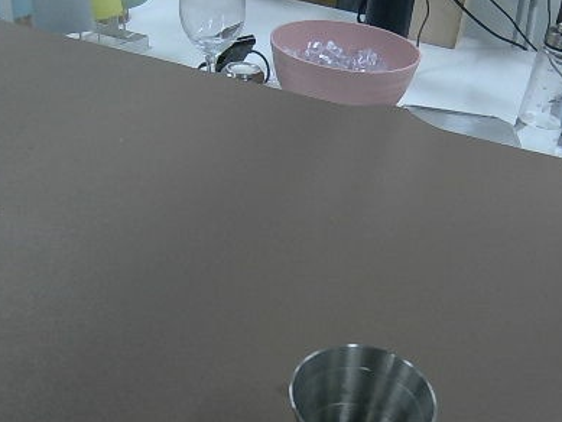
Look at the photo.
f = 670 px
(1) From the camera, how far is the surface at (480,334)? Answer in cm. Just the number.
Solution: 41.2
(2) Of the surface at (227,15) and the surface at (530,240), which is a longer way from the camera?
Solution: surface at (227,15)
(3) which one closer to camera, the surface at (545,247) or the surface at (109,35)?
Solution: surface at (545,247)
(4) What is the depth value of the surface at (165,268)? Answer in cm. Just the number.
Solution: 44.5
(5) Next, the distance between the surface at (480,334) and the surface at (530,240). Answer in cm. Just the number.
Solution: 12.9
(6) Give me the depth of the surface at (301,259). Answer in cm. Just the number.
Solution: 46.5
